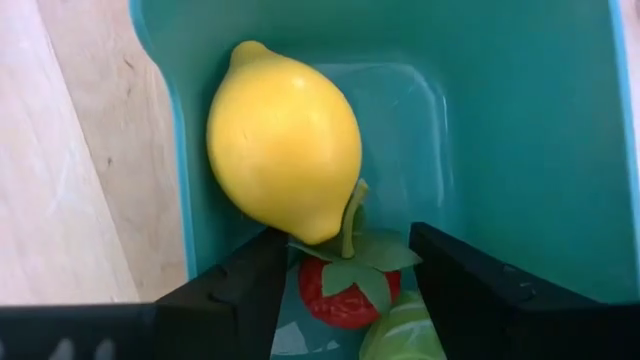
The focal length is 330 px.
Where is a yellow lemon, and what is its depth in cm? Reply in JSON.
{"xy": [283, 131], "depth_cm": 7.8}
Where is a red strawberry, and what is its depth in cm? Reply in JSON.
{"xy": [345, 310], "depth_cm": 9.9}
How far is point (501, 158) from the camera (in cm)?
10.8
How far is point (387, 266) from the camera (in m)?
0.10
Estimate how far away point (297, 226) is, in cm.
8.9
